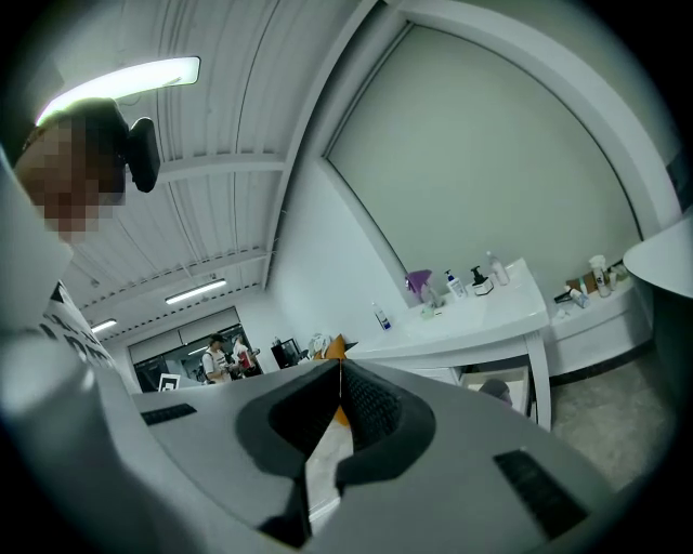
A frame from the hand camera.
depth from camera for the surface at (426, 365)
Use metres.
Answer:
0.582 meters
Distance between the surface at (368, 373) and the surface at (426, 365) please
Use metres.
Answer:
0.661 meters
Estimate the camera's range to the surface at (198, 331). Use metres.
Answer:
3.285 meters
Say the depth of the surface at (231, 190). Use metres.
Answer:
1.571 meters
